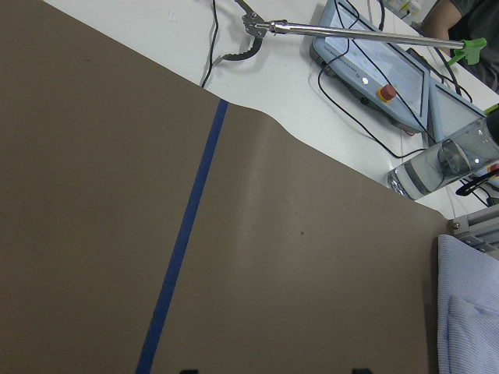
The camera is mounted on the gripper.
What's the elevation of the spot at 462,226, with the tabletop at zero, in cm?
2.1 cm.
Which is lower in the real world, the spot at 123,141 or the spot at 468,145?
The spot at 123,141.
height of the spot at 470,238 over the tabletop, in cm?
2.2 cm.
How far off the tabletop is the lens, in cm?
28.5 cm.
